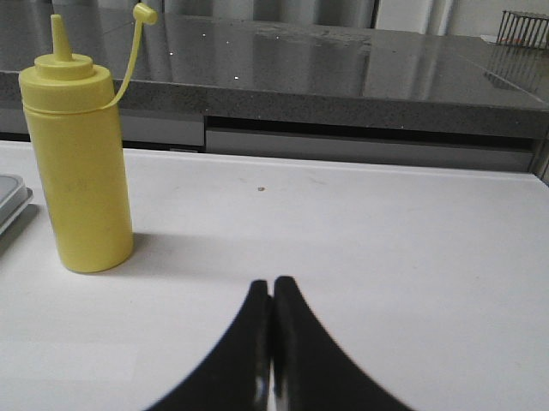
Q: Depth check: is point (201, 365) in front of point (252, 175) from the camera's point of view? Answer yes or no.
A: Yes
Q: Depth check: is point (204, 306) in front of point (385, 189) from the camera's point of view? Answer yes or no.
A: Yes
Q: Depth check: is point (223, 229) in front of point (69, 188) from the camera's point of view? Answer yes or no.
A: No
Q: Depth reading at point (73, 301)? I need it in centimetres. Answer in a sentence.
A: Point (73, 301) sits 33.5 cm from the camera.
